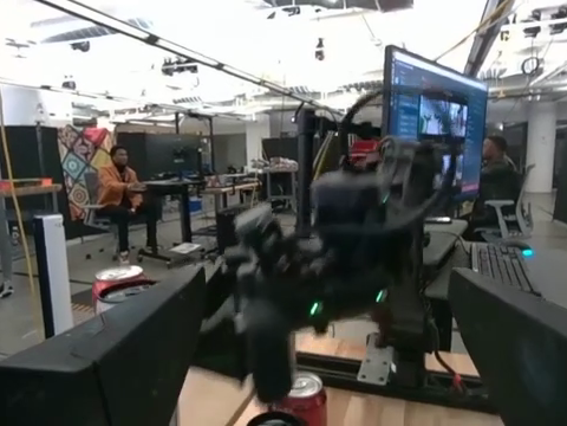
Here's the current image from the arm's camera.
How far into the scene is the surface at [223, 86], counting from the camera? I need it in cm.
The surface at [223, 86] sits about 522 cm away.
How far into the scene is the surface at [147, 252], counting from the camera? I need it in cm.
The surface at [147, 252] sits about 456 cm away.
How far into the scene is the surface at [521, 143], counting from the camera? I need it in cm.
The surface at [521, 143] sits about 489 cm away.
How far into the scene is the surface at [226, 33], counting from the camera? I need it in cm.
The surface at [226, 33] sits about 453 cm away.
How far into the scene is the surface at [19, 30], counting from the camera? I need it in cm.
The surface at [19, 30] sits about 454 cm away.
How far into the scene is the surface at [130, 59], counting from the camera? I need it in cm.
The surface at [130, 59] sits about 518 cm away.
